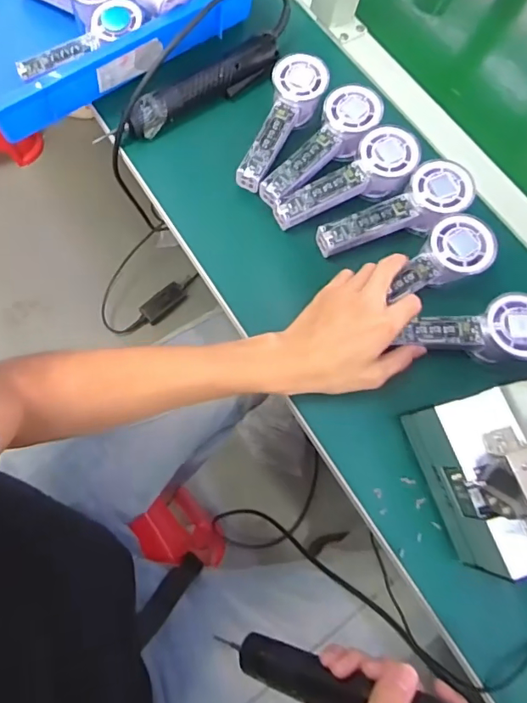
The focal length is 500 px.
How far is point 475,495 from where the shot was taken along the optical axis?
0.41 metres

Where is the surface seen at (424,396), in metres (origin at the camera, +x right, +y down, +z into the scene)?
(0.149, 0.037, 0.510)

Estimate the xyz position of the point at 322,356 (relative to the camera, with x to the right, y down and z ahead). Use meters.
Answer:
(0.047, 0.000, 0.435)

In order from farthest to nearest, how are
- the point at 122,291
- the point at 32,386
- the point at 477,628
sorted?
the point at 122,291
the point at 477,628
the point at 32,386

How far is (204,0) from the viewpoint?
0.48 meters

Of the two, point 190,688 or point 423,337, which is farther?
point 190,688

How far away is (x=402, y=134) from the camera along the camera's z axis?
1.601 ft

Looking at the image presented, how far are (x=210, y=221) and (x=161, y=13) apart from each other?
231 millimetres

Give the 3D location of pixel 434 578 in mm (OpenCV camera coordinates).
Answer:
(136, 180, 464)

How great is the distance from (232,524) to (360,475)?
752mm

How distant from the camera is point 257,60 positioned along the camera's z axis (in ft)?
1.75

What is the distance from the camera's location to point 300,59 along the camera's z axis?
0.49 m

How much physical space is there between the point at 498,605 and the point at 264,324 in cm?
29.9

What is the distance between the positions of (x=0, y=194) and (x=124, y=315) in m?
0.56

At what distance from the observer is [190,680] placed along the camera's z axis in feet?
1.82

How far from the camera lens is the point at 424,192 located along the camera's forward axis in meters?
0.48

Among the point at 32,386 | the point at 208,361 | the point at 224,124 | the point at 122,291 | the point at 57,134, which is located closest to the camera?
the point at 32,386

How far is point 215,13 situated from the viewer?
0.51 metres

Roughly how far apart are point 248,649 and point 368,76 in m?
0.62

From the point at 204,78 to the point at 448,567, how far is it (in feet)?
1.72

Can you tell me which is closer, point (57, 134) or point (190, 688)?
point (190, 688)

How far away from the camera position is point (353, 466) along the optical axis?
475mm

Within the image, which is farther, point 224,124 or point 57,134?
point 57,134
